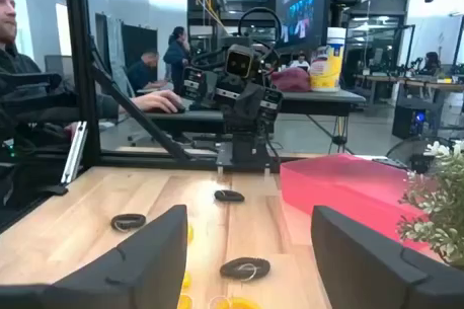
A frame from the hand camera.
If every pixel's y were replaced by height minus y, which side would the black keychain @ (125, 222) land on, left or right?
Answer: left
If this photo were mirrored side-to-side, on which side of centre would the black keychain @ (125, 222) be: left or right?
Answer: right
